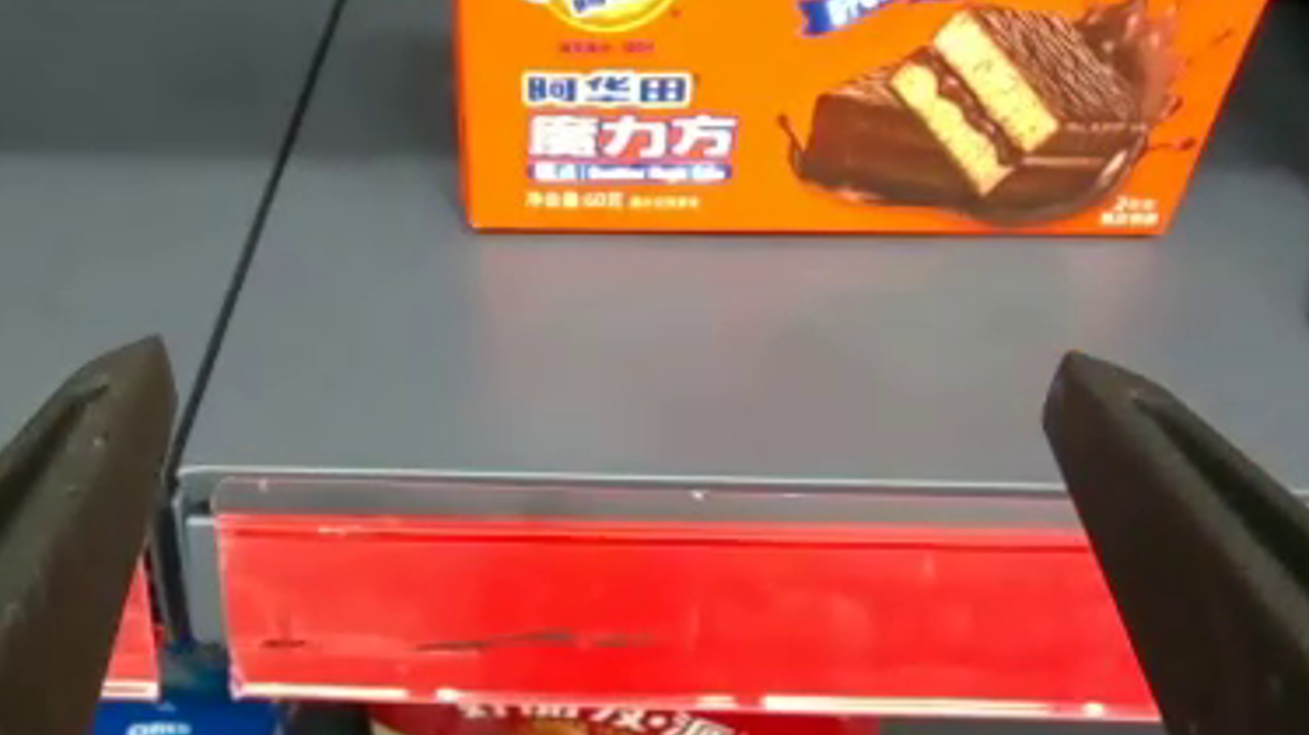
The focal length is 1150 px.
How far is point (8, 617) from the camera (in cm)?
8.5
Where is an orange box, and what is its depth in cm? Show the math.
Location: (876, 15)
Edge pixels: (456, 12), (1261, 12)
Size in the image = 1261 - 456 = 805 px
True size ~ 17.7 cm
Depth = focal length * true size / size in the image = 1150 * 17.7 / 805 = 25.3 cm
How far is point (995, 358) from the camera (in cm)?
25.7
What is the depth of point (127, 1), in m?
0.388
